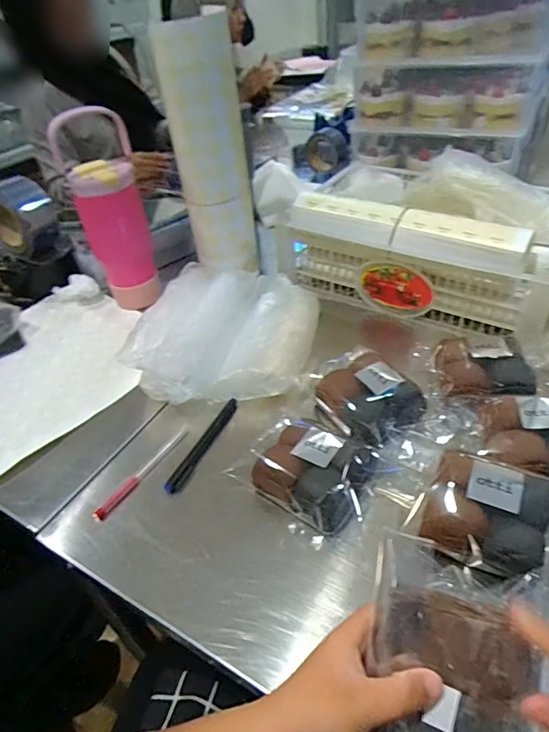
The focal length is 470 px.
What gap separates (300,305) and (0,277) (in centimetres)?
55.4

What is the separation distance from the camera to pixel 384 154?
108.8 cm

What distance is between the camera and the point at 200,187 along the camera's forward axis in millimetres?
712

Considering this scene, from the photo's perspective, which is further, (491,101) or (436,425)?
(491,101)

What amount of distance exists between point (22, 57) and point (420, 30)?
104.3 centimetres

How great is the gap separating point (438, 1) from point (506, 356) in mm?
755

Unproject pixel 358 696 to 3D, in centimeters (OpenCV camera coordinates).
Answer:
(4.8, 18.9, 26.9)

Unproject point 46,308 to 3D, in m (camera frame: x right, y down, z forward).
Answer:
(-0.381, -0.097, 0.785)

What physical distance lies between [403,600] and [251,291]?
0.493 m

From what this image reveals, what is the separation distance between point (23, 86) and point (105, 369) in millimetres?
1193

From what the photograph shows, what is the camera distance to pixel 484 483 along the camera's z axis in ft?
1.326

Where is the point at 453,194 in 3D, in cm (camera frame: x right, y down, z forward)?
(27.7, -26.5, 72.7)

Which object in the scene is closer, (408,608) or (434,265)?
(408,608)

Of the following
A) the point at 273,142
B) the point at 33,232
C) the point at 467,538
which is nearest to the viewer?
the point at 467,538

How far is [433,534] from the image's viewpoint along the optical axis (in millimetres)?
403

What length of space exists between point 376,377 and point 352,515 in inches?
6.19

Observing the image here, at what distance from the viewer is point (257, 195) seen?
3.338 ft

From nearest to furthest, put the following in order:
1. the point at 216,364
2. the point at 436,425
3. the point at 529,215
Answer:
the point at 436,425 < the point at 216,364 < the point at 529,215

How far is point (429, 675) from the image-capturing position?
27.3 centimetres

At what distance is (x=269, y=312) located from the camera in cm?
65.7

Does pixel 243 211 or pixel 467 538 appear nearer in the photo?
pixel 467 538

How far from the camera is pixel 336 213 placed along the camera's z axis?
0.675m

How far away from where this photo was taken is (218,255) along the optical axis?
747 millimetres
